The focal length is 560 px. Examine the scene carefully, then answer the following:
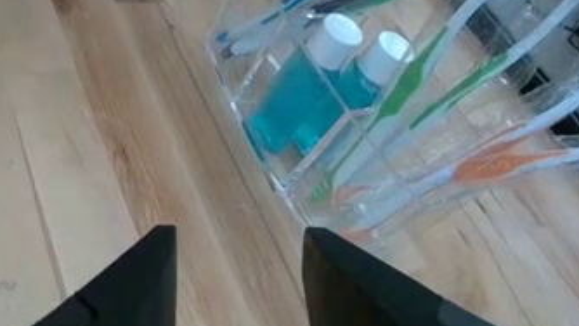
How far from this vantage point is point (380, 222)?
318 millimetres

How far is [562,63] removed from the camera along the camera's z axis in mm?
284

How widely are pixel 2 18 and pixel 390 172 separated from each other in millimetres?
244

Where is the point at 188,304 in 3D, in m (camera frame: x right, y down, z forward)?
(-0.051, 0.070, 0.276)

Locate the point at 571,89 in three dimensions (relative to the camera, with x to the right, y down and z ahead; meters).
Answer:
(0.123, -0.033, 0.276)

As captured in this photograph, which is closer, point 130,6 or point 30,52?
point 30,52

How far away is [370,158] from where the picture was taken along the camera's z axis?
1.005ft

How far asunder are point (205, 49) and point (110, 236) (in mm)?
166

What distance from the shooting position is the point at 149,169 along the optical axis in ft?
1.015

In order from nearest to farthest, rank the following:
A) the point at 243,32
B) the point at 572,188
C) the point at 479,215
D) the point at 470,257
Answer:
the point at 243,32
the point at 470,257
the point at 479,215
the point at 572,188

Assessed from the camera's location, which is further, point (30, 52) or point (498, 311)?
point (498, 311)

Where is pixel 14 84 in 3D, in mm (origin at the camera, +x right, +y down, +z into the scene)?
(-154, -45, 295)

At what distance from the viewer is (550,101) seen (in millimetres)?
280

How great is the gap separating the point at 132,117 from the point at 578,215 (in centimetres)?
35.5

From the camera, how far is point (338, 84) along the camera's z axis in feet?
1.034

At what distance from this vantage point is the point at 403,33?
52.2cm

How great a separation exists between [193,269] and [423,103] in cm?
14.1

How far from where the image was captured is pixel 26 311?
235 millimetres

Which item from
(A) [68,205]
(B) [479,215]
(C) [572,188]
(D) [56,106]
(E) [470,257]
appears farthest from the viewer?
(C) [572,188]

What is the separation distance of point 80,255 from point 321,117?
0.153 metres

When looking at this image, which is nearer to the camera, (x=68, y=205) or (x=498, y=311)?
(x=68, y=205)

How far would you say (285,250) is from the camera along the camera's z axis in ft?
1.062

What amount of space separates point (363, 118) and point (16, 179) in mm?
180
